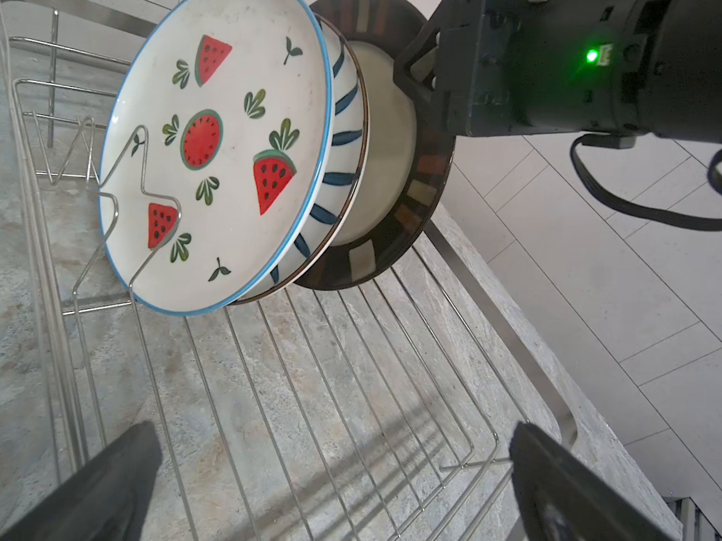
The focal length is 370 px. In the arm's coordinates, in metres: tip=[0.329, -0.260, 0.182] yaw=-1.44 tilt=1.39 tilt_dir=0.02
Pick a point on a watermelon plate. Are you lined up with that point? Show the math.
Watermelon plate: pixel (222, 145)
Going straight down, the gripper lands: below the image
Offset right in the image ≈ -0.053 m
Offset up in the image ≈ 0.182 m
Image right, in the arm's axes = (cos(yaw), sin(yaw)) = (cos(-1.44), sin(-1.44)) = (0.130, -0.991)
Image up, in the arm's axes = (-sin(yaw), cos(yaw)) = (0.991, 0.130)
Move = offset right · image right + offset up · image up = -0.053 · (0.130, -0.991) + 0.182 · (0.991, 0.130) = (0.173, 0.076) m
Target = tip + move = (0.329, -0.260) + (0.173, 0.076) = (0.502, -0.184) m
Length of the move = √(0.173² + 0.076²) = 0.189 m
Lined up (within 0.02 m)? 0.189 ≥ 0.02, so no
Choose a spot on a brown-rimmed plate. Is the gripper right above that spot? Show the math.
Brown-rimmed plate: pixel (429, 186)
Going straight down, the gripper lands: below the image
Offset right in the image ≈ 0.077 m
Offset up in the image ≈ 0.171 m
Image right, in the arm's axes = (cos(yaw), sin(yaw)) = (cos(-1.44), sin(-1.44)) = (0.130, -0.991)
Image up, in the arm's axes = (-sin(yaw), cos(yaw)) = (0.991, 0.130)
Move = offset right · image right + offset up · image up = 0.077 · (0.130, -0.991) + 0.171 · (0.991, 0.130) = (0.179, -0.054) m
Target = tip + move = (0.329, -0.260) + (0.179, -0.054) = (0.508, -0.314) m
Length of the move = √(0.179² + (-0.054)²) = 0.187 m
Lined up (within 0.02 m)? 0.187 ≥ 0.02, so no
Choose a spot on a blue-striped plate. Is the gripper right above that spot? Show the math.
Blue-striped plate: pixel (346, 151)
Going straight down, the gripper lands: below the image
Offset right in the image ≈ 0.010 m
Offset up in the image ≈ 0.156 m
Image right, in the arm's axes = (cos(yaw), sin(yaw)) = (cos(-1.44), sin(-1.44)) = (0.130, -0.991)
Image up, in the arm's axes = (-sin(yaw), cos(yaw)) = (0.991, 0.130)
Move = offset right · image right + offset up · image up = 0.010 · (0.130, -0.991) + 0.156 · (0.991, 0.130) = (0.156, 0.010) m
Target = tip + move = (0.329, -0.260) + (0.156, 0.010) = (0.485, -0.250) m
Length of the move = √(0.156² + 0.010²) = 0.156 m
Lined up (within 0.02 m)? 0.156 ≥ 0.02, so no
